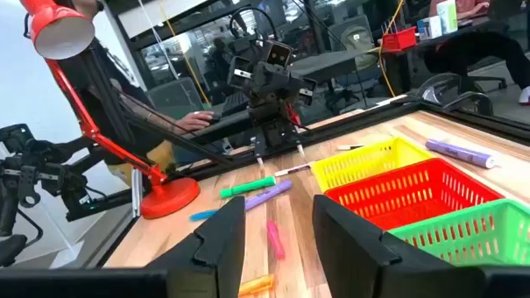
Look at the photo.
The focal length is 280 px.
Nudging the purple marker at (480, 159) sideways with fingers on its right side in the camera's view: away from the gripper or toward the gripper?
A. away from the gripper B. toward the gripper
B. toward the gripper
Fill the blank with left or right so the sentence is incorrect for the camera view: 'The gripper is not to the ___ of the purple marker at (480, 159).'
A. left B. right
A. left
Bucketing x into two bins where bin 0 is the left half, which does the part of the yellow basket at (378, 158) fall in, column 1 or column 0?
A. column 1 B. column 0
A. column 1
